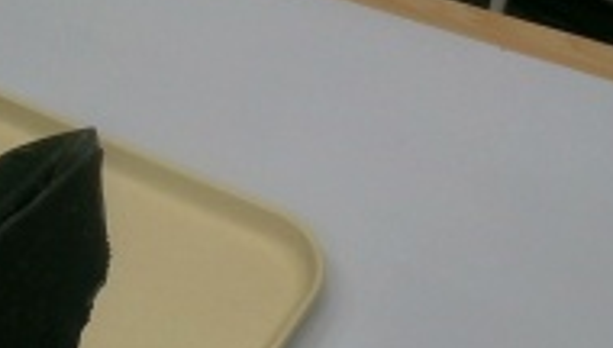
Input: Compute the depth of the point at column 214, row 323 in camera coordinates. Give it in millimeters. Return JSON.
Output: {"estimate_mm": 253}
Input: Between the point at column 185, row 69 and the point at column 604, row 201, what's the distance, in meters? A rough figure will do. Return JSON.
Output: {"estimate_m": 0.23}
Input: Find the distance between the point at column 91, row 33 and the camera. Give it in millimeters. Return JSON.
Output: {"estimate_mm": 415}
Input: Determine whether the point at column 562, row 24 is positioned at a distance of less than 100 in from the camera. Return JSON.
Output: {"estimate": true}
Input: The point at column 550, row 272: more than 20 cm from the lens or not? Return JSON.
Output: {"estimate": true}
